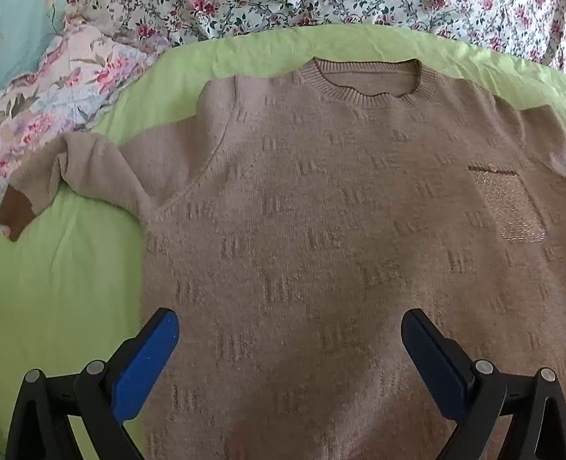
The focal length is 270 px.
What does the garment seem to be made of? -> It seems to be made of a soft knitted fabric, perhaps wool or cotton.
Given pixel (90, 76) and pixel (278, 281), return the one closer to the camera. -> Pixel (278, 281)
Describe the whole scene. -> A brown knit top with a ribbed round neckline and a chest pocket is spread out on a light green cloth, with one sleeve bent out to the left. Floral fabric runs along the top and upper left. Two black gripper fingers with blue inner pads reach in from the bottom corners.
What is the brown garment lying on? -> A light green cloth.
Report the depth difference of the sweater at (339, 245) with respect to pixel (199, 369). [mm] No need to be exact. -> Around 42 mm
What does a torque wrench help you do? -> It helps you tighten a bolt or nut to a specific torque.
